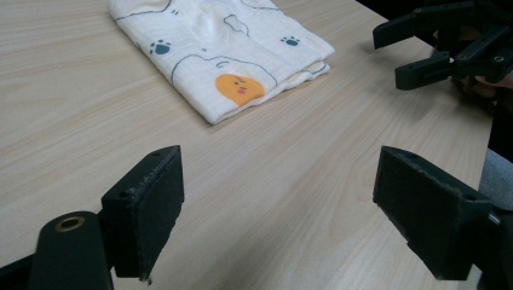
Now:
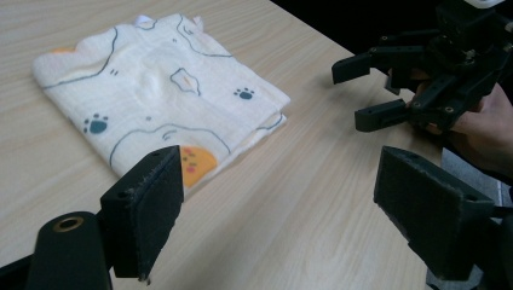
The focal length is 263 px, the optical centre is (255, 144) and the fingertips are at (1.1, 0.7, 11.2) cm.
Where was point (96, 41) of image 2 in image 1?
out of view
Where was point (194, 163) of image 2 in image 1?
[244, 87]
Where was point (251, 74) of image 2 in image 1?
[297, 25]
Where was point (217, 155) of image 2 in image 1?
[265, 85]
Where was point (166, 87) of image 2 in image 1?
[220, 28]
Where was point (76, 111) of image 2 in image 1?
[144, 37]
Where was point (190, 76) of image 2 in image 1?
[241, 23]
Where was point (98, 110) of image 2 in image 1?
[162, 37]
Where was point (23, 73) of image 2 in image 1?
[101, 10]
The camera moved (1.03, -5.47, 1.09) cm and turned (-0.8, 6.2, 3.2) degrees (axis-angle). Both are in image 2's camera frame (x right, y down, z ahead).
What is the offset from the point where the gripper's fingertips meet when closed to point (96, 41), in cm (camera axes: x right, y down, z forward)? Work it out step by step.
In image 1: out of view, so can't triangulate
Estimated depth ≈ 19.5 cm
Right of the camera = (x − centre x) × depth / focal length = (96 − 255) × 19.5 / 263 = -11.8 cm
Down from the camera = (y − centre y) × depth / focal length = (41 − 144) × 19.5 / 263 = -7.6 cm
Offset = (right, down, depth) − fingertips = (-11.8, -7.6, 19.5) − (1.1, 0.7, 11.2) = (-12.9, -8.3, 8.3) cm
Between the fingers? no
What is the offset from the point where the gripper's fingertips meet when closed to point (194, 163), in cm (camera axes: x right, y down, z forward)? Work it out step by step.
In image 1: (244, 87)
Lens distortion: small
Without the rotation = (244, 87) rotated by (0.8, -6.2, -3.2) degrees = (212, 84)
Shift in y = 84 − 163 = -79 px
Pixels from centre = 84 − 144 = -60 px
Depth = (focal length × move down − pixels from centre × move ahead) / shift = (263 × (-5.47) − (-60) × 1.09) / (-79) = (-1438.61 − (-65.4)) / (-79) = -1373.21 / (-79) = 17.4 cm
Right of the camera = (x − centre x) × depth / focal length = (194 − 255) × 17.4 / 263 = -4.0 cm
Down from the camera = (y − centre y) × depth / focal length = (163 − 144) × 17.4 / 263 = 1.3 cm
Offset = (right, down, depth) − fingertips = (-4.0, 1.3, 17.4) − (1.1, 0.7, 11.2) = (-5.1, 0.6, 6.2) cm
Between the fingers? no
